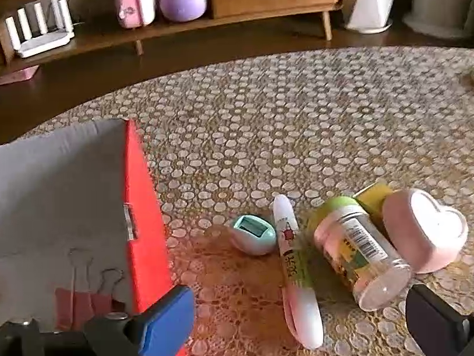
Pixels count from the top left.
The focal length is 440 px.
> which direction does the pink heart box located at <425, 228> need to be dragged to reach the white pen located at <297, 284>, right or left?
left
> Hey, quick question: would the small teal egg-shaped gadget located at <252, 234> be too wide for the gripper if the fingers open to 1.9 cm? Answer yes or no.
Yes.
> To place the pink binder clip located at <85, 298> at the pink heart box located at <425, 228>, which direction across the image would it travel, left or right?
right
